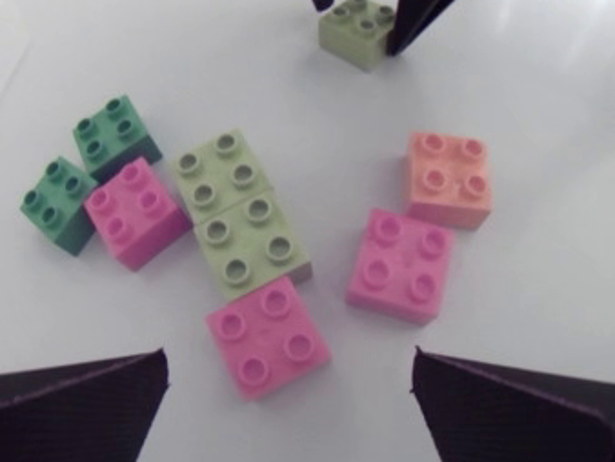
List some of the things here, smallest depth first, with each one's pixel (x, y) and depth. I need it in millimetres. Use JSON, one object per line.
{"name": "pink toy brick", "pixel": [266, 339], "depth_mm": 129}
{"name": "pink toy brick", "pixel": [401, 268], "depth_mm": 133}
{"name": "pink toy brick", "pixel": [446, 177], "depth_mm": 140}
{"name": "pink toy brick", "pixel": [135, 219], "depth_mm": 148}
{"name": "dark green toy brick", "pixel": [55, 206], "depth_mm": 150}
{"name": "dark green toy brick", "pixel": [113, 137], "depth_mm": 163}

